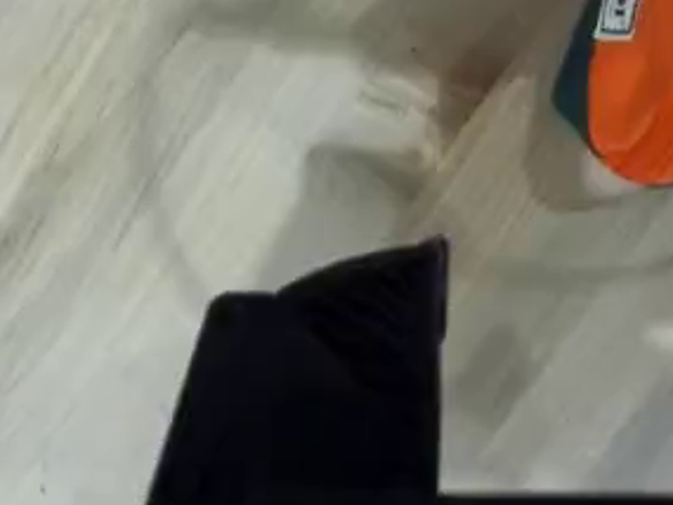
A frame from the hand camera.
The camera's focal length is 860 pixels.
If I'm looking through this camera, how far away is the point at 593,208?
(A) 0.201 m
(B) 0.363 m
(C) 0.112 m
(D) 0.654 m
Answer: B
From this vantage point, how far off is the point at 515,1?
(A) 0.349 m
(B) 0.183 m
Answer: A
Checking: how far is the point at 397,149 from the point at 515,1?
(A) 0.019 m
(B) 0.039 m
(C) 0.080 m
Answer: C
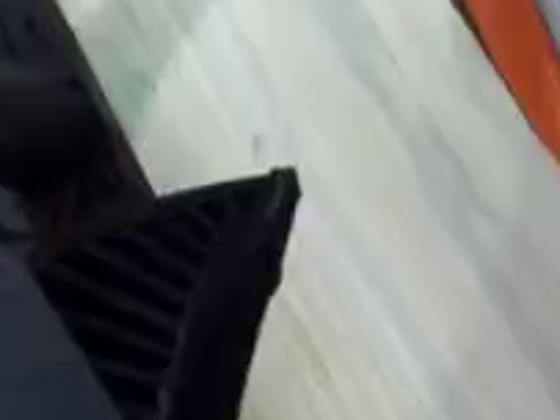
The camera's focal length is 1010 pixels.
If I'm looking through this camera, how far away is the point at 492,247?
(A) 0.095 m
(B) 0.159 m
(C) 0.266 m
(D) 0.445 m
Answer: D
From this vantage point, how far off is the point at 365,89?
(A) 0.880 m
(B) 1.594 m
(C) 0.486 m
Answer: C
Checking: how far is the point at 244,125 from the bag located at 500,1?
(A) 0.041 m
(B) 0.386 m
(C) 0.086 m
(D) 0.182 m
Answer: D
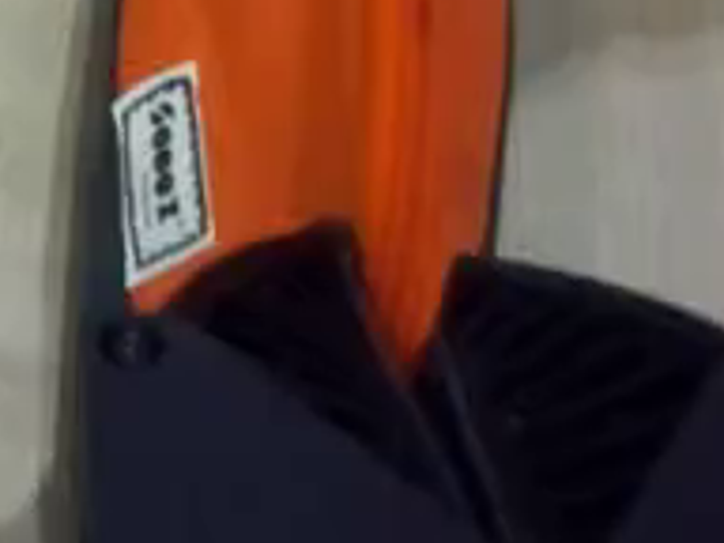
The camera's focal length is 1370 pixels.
If I'm looking through this camera, how far away is the point at 13,111?
(A) 0.567 m
(B) 0.288 m
Answer: B
From this vantage point, how far off is the point at 533,341?
(A) 0.183 m
(B) 0.676 m
(C) 0.352 m
Answer: A
Checking: how far is the point at 541,1 from the point at 209,507?
(A) 0.104 m
(B) 0.229 m
(C) 0.503 m
(D) 0.048 m
Answer: B
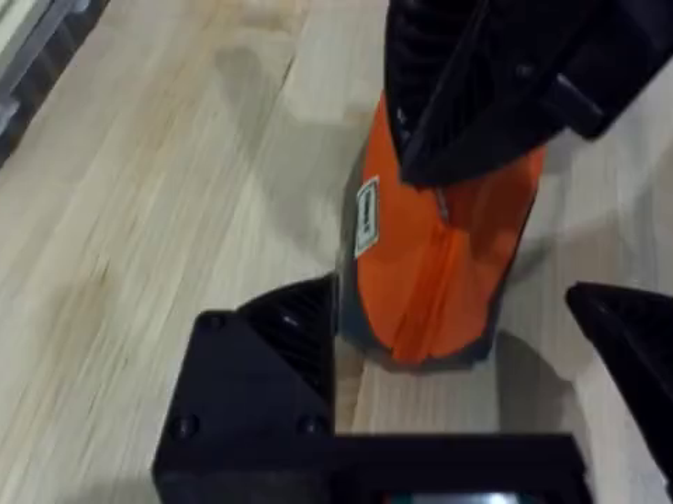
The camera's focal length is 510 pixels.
If I'm looking through this camera, how far away is the pouch located at 438,266?
(A) 0.210 m
(B) 0.307 m
Answer: A
From this vantage point, how far off is the point at 6,70?
(A) 0.193 m
(B) 0.290 m
Answer: B
Checking: how far is the point at 28,388 from the point at 59,161?
(A) 0.066 m
(B) 0.135 m
Answer: B
